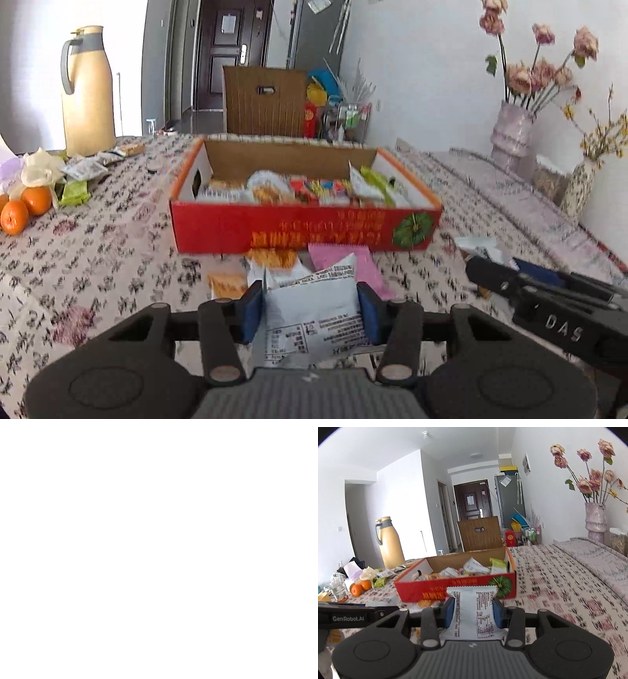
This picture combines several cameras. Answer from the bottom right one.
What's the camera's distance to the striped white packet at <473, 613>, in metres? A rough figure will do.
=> 0.12 m
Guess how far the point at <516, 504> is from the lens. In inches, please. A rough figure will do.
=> 113 in
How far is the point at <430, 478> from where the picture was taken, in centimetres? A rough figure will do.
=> 282 cm
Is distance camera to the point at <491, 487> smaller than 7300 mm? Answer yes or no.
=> yes
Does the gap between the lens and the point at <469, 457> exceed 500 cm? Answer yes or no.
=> no
